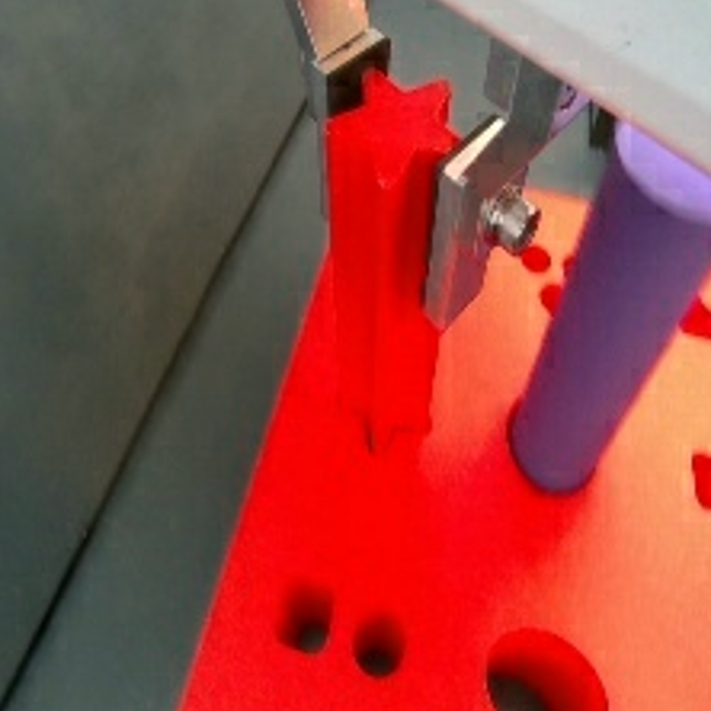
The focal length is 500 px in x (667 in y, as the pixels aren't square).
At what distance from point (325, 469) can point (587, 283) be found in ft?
0.336

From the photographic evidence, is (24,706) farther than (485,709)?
Yes

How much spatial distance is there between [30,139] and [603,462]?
10.99 inches

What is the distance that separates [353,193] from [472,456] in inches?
4.16

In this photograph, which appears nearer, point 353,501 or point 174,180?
point 353,501

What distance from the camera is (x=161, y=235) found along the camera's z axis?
0.922ft

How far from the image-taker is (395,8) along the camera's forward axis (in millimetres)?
457

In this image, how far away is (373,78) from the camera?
12.9cm

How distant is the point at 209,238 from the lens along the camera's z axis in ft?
0.996

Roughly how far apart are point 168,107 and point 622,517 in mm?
284

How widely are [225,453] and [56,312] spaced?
0.307ft

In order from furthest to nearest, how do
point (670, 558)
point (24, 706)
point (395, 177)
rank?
point (24, 706) > point (670, 558) > point (395, 177)

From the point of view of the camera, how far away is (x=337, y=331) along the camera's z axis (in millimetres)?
165

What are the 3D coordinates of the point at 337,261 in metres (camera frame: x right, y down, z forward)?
(-0.005, -0.020, 0.144)

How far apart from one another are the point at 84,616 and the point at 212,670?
9.4cm

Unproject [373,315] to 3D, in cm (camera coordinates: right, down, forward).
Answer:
(0.5, -0.9, 14.4)

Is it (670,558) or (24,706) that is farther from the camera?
(24,706)

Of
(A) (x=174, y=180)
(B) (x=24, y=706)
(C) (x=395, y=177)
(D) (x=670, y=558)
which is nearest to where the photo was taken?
(C) (x=395, y=177)

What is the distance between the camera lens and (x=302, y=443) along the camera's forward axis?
0.192 meters

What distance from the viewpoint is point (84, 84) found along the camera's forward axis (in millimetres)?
261

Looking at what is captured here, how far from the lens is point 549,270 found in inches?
9.51

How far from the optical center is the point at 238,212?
32.3 centimetres

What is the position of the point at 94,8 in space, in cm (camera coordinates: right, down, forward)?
(-14.2, -14.2, 27.1)
